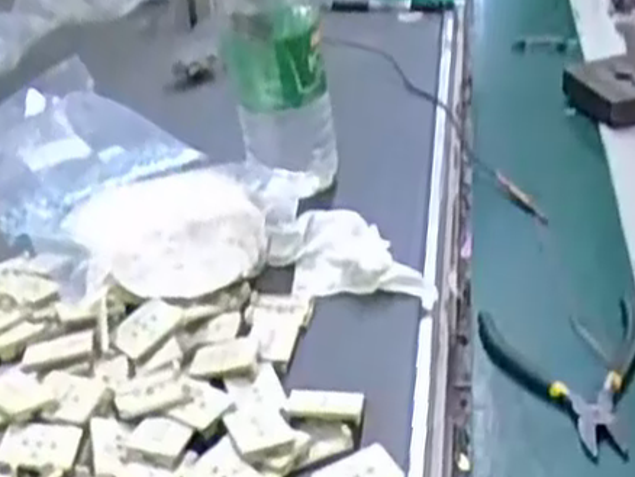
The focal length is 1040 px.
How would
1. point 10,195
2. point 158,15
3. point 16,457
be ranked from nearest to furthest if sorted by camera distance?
1. point 16,457
2. point 10,195
3. point 158,15

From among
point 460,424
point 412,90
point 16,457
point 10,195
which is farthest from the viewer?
point 412,90

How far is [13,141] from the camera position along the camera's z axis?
0.831 meters

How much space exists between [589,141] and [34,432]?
0.526 m

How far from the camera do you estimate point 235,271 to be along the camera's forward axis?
0.618 metres

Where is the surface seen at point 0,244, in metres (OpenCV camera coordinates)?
(-0.213, 0.004, 0.695)

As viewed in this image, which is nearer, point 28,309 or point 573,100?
point 28,309

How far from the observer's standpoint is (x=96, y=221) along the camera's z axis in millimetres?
626

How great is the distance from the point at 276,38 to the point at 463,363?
0.759ft

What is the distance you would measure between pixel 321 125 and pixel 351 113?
0.142 m

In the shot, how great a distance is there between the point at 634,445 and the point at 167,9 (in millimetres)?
675

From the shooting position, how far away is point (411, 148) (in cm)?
85.3

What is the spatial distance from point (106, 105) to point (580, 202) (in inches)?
16.24

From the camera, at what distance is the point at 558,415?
0.563 meters

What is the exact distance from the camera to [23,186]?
2.451 feet

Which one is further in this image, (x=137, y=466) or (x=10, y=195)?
(x=10, y=195)

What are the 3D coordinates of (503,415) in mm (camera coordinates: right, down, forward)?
(99, 94, 563)

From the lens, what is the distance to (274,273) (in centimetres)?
63.4

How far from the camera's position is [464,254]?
2.416ft

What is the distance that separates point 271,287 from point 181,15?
47.5 centimetres

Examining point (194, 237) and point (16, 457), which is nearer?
point (16, 457)

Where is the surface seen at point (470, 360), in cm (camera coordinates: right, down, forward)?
(9.0, 7.2, 62.5)

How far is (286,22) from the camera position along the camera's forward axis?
651 mm
